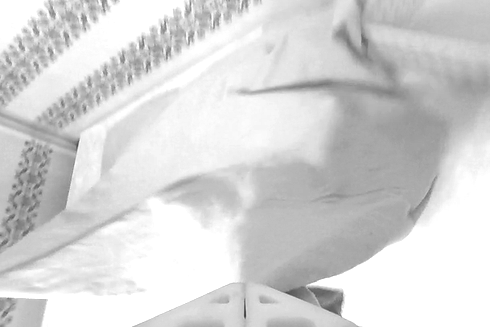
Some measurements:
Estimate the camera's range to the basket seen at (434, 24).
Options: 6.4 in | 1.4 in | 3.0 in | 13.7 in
13.7 in

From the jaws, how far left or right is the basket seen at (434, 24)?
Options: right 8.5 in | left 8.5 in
right 8.5 in

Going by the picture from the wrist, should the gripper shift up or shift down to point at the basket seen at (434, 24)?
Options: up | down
up

